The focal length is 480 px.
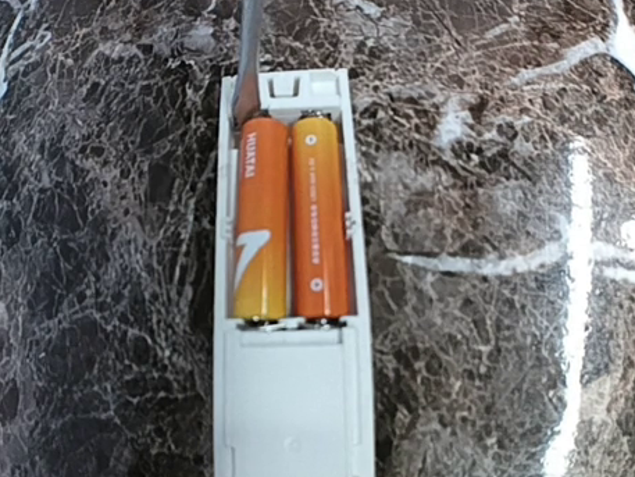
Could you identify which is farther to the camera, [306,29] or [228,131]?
[306,29]

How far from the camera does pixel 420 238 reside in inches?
4.59

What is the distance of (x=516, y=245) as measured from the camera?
0.371 ft

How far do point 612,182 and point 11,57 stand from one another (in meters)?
0.208

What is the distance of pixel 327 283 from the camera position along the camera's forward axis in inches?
3.49

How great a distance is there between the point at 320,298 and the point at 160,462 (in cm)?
7.0

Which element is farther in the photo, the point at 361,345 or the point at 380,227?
the point at 380,227

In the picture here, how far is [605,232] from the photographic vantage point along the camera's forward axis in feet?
0.362

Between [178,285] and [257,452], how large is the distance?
58mm

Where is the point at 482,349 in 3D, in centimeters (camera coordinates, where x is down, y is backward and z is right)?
(2.6, -10.9, 4.1)

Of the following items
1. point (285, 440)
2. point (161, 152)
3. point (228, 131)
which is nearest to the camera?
point (285, 440)

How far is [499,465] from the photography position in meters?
0.103

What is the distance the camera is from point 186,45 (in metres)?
0.137

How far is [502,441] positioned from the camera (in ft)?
0.342

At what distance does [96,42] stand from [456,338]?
0.147 m

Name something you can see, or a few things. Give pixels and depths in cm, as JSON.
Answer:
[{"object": "remote control", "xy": [293, 466], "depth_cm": 7.7}]

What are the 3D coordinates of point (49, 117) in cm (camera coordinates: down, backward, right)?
(-4.2, -14.0, -9.0)

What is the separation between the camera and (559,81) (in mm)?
120
